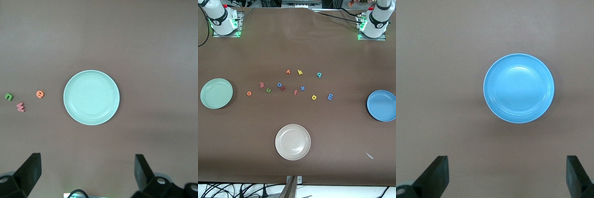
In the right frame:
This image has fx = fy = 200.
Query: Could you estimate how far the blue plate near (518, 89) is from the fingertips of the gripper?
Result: 41.8 cm
